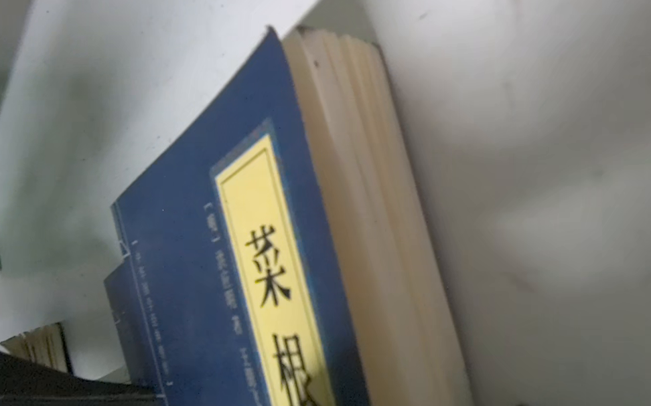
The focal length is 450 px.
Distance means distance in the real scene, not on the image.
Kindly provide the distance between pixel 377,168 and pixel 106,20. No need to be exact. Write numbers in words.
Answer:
Seventeen centimetres.
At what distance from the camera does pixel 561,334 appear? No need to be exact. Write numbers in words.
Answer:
Eight centimetres.
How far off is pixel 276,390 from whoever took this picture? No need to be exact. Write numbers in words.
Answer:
Eleven centimetres.
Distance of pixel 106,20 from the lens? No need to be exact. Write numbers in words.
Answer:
Twenty-one centimetres.
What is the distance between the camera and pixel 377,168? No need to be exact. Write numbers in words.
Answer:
Nine centimetres.
